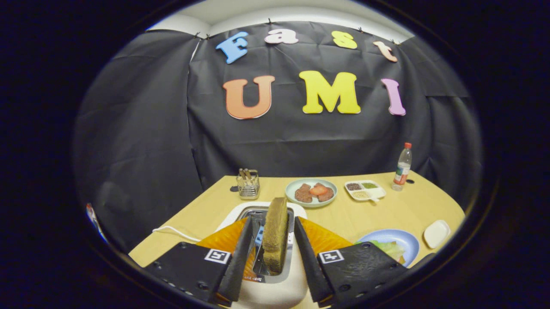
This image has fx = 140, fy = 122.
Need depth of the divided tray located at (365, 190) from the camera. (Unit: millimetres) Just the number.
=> 480
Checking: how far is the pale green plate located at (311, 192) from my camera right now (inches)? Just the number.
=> 20.1
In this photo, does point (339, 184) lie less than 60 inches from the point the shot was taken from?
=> Yep.
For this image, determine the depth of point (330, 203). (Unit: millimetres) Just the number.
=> 456
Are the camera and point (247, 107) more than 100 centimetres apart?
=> Nope.
